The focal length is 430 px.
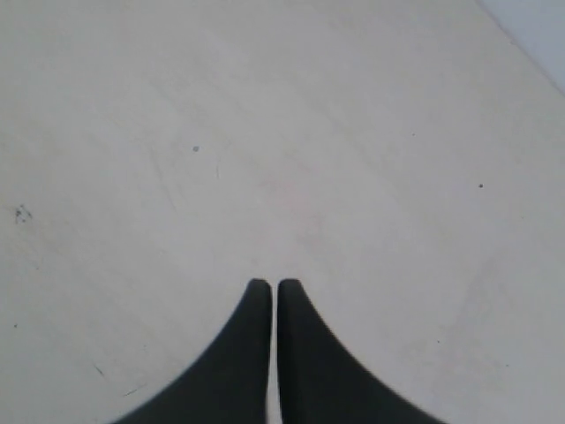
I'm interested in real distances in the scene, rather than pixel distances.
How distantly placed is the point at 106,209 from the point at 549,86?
0.468 metres

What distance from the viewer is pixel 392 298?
0.357 m

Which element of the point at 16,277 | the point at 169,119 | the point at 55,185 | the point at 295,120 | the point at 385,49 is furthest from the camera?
the point at 385,49

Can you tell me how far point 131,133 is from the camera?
33.0 centimetres

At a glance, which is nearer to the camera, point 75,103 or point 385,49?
point 75,103

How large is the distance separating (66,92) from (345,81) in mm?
233

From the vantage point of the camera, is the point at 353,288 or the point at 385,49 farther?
the point at 385,49

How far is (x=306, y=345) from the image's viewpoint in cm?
8.2

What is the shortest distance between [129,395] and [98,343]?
3.9cm

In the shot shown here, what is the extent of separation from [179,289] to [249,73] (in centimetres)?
18.8

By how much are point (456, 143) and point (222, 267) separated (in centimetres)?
25.5

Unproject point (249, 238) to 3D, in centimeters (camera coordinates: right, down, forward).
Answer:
(-2.5, 3.5, 33.5)

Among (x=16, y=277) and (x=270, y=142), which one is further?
(x=270, y=142)

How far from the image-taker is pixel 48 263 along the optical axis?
0.956ft

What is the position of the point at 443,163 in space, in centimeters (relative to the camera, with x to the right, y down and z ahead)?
(15.2, -2.8, 40.9)

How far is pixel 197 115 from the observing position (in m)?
0.350

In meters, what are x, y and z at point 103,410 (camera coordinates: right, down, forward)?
(-0.112, 0.137, 0.278)

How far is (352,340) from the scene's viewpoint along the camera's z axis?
0.338 meters

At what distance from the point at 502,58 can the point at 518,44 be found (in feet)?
0.097

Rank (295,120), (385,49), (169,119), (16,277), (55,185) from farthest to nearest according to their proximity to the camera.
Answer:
1. (385,49)
2. (295,120)
3. (169,119)
4. (55,185)
5. (16,277)

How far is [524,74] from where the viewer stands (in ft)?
1.551

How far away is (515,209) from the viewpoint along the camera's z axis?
0.420m

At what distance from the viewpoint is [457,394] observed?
1.154ft
